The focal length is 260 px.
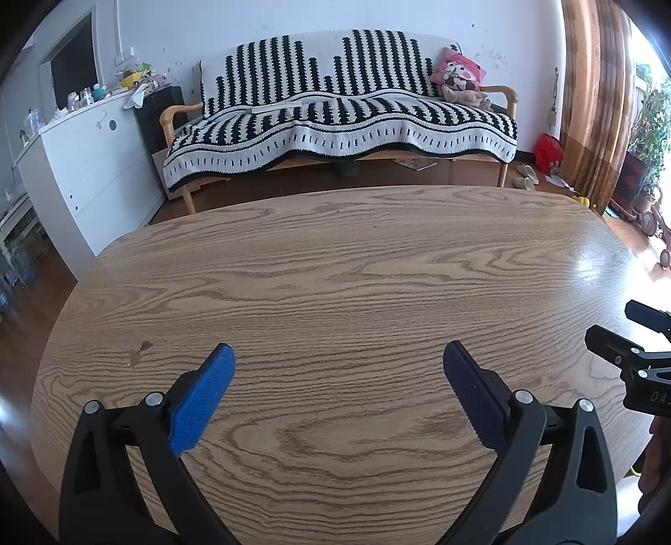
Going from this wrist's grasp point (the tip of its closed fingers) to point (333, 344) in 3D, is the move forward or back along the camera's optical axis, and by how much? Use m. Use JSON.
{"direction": "forward", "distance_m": 0.097}

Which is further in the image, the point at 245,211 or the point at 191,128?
the point at 191,128

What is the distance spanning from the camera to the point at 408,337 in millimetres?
227

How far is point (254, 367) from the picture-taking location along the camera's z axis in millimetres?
214

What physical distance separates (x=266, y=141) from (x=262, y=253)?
759 millimetres

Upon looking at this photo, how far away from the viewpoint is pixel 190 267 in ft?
1.042

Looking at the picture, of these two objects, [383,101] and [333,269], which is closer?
[333,269]

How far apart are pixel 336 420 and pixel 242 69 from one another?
1.657 meters

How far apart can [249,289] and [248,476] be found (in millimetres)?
199

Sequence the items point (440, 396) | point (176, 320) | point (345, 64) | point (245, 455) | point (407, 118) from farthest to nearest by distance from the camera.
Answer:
point (345, 64) → point (407, 118) → point (176, 320) → point (440, 396) → point (245, 455)

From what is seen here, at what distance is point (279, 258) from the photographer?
12.45 inches

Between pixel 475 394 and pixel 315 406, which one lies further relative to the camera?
pixel 315 406

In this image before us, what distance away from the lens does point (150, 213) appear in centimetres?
135.0

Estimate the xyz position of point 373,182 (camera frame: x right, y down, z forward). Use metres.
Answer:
(0.211, -0.510, 1.393)

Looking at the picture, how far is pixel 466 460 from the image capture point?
140 mm

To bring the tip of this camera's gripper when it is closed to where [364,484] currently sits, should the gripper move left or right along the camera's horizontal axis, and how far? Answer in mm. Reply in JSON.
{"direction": "right", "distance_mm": 20}

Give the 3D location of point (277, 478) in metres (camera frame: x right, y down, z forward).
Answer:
(-0.044, 0.155, 0.143)

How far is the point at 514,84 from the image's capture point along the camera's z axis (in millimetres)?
1238

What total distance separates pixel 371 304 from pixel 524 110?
2.357 metres

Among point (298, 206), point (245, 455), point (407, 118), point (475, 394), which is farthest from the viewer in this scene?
point (407, 118)

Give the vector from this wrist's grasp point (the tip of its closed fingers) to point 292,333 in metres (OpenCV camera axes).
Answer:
(-0.042, 0.024, 0.109)

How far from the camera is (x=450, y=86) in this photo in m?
1.053

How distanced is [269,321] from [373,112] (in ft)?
3.117

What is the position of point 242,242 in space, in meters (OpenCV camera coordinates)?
(-0.132, -0.041, 0.345)

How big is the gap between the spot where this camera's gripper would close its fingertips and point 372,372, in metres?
0.096

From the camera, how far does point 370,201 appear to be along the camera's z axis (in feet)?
1.305

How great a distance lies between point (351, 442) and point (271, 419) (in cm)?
6.6
